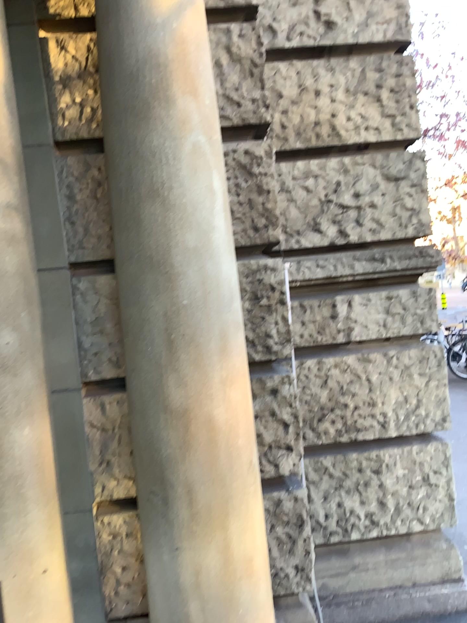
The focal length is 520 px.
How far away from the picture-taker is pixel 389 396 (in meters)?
2.70

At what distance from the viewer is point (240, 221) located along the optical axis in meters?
2.24

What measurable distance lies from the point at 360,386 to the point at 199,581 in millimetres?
1412

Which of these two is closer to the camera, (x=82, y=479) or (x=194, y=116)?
(x=194, y=116)

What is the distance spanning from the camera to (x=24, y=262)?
168 centimetres

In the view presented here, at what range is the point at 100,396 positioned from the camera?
7.11ft

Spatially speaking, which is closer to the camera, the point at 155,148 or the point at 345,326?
the point at 155,148

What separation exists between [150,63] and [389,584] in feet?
8.73

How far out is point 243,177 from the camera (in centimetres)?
225

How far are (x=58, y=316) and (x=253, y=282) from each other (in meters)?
0.82

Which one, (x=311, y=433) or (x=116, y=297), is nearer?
(x=116, y=297)

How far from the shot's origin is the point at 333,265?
265 cm

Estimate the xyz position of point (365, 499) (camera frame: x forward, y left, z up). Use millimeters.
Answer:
(2693, -685, -1005)

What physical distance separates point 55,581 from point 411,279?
2.10 meters

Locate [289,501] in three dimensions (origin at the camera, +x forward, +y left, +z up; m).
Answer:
(2.29, -0.25, -0.87)

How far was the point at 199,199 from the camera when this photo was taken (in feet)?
5.28

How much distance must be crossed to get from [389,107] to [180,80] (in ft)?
4.86

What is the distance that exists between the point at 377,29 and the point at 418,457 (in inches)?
87.5

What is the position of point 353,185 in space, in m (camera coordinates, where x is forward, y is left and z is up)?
(2.69, -0.62, 0.62)

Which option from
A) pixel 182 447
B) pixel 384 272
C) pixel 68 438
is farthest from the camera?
pixel 384 272

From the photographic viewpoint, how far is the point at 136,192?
62.7 inches

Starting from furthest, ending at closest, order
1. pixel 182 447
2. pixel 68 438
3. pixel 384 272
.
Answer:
pixel 384 272, pixel 68 438, pixel 182 447

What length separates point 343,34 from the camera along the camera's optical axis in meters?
2.68
